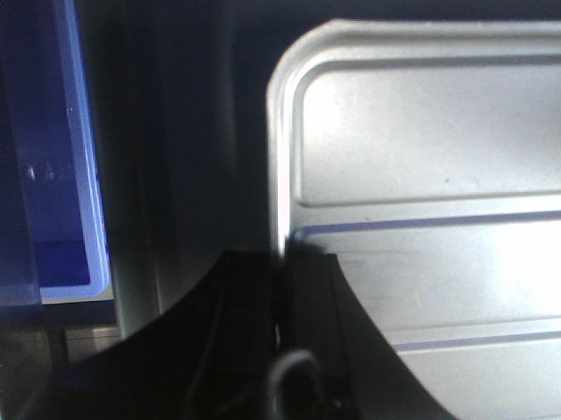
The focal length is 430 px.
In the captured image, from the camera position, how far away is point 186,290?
13.6 centimetres

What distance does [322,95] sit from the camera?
0.112 meters

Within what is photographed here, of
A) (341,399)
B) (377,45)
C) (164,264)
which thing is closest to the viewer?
(341,399)

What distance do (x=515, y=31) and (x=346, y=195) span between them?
0.195 ft

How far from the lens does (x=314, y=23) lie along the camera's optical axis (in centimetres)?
11.4

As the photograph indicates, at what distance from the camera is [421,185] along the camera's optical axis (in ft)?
0.404

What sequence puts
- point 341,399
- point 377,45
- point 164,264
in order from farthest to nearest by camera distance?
point 164,264, point 377,45, point 341,399

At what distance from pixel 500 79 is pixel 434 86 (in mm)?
19

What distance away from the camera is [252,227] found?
0.429ft

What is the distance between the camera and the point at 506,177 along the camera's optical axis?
12.5cm

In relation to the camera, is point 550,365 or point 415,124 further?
point 550,365

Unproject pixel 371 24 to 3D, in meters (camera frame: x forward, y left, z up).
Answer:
(0.104, -0.024, 0.040)

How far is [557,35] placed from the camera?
0.111 meters

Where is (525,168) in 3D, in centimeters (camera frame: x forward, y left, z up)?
(12.4, -7.3, 0.7)

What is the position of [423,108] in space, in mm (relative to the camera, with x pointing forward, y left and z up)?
(117, -41, 22)

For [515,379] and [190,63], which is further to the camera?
[515,379]

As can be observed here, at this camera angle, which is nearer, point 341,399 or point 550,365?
point 341,399

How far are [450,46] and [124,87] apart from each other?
0.085 meters

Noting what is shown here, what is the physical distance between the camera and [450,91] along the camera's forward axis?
11.6 cm

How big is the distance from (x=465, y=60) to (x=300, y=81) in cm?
4.5

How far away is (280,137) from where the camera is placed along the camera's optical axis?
107 millimetres

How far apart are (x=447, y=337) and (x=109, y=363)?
0.113m

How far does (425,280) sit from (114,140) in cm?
10.0
